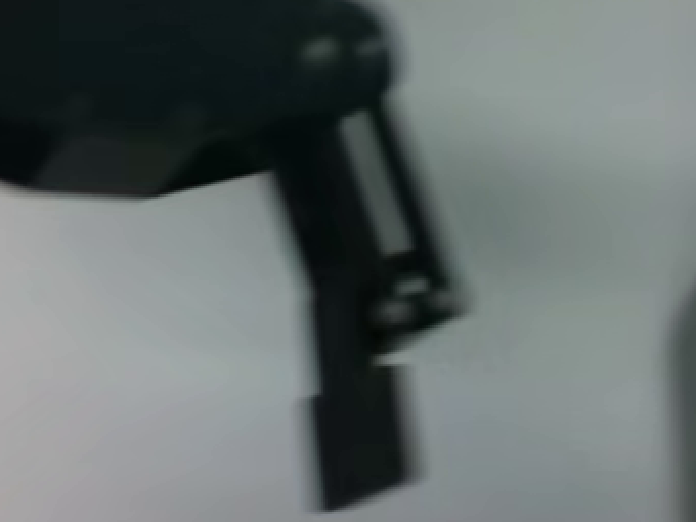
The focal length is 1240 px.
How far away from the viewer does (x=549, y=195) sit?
44.1cm

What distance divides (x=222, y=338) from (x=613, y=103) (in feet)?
0.59

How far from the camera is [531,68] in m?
0.47

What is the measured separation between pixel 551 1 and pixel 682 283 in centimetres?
13.1

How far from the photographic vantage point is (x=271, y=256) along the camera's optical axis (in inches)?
16.13

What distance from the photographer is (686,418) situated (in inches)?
14.95

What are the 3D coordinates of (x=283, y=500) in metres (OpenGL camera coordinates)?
(-0.019, -0.071, -0.370)

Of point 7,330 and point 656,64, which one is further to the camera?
point 656,64

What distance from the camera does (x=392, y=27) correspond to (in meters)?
0.47

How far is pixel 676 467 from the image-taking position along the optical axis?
1.279 ft

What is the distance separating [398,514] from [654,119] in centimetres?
19.0

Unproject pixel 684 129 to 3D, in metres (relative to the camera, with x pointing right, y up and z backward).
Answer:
(0.128, 0.050, -0.468)

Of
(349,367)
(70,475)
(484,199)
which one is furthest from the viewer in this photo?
(484,199)

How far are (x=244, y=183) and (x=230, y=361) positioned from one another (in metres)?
0.07

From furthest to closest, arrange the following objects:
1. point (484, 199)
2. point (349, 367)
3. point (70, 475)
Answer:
point (484, 199) → point (70, 475) → point (349, 367)

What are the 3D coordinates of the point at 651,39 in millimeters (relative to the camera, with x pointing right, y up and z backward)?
(121, 88, -488)

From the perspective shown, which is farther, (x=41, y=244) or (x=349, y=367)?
(x=41, y=244)

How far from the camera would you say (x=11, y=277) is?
1.285ft

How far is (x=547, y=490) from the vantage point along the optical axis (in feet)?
1.26

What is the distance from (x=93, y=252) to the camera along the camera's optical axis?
1.313 ft

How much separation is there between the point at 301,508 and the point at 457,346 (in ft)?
0.25

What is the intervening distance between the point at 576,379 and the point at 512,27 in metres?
0.15

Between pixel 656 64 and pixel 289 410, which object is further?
pixel 656 64
